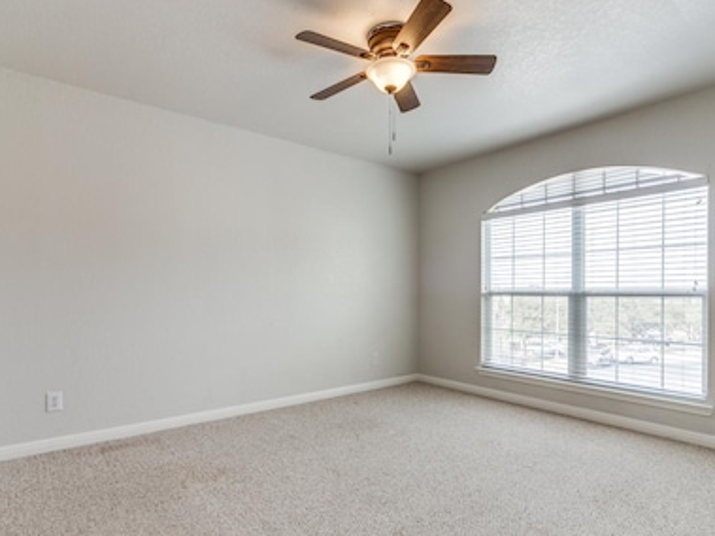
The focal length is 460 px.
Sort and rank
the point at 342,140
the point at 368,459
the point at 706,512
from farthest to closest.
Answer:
1. the point at 342,140
2. the point at 368,459
3. the point at 706,512

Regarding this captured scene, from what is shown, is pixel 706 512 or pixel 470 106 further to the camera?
pixel 470 106

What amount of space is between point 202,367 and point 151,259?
0.96 m

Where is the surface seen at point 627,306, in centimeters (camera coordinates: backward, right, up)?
(-372, 215, -32)

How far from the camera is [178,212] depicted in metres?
3.70

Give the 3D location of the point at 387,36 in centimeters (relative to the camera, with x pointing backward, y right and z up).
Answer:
(-243, 15, 116)

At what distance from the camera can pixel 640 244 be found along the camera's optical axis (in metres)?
3.65

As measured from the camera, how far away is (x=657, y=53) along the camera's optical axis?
111 inches

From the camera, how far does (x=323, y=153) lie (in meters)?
4.71

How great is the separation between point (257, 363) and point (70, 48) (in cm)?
265

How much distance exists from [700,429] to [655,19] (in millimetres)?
2672

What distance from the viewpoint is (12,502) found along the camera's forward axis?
2287 millimetres

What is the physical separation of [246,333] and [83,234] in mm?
1481

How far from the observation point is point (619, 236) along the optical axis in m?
3.79

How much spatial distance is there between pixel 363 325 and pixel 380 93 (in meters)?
2.46

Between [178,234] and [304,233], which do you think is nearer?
[178,234]

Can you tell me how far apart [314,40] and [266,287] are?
2503 millimetres

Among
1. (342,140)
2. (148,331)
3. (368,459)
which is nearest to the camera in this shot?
(368,459)

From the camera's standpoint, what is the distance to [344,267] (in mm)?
4842

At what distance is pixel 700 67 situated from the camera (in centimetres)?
297

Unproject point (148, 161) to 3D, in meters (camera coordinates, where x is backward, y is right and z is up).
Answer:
(-3.54, -1.59, 0.79)

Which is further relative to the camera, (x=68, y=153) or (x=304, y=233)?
(x=304, y=233)

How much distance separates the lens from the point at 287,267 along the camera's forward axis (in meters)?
4.39
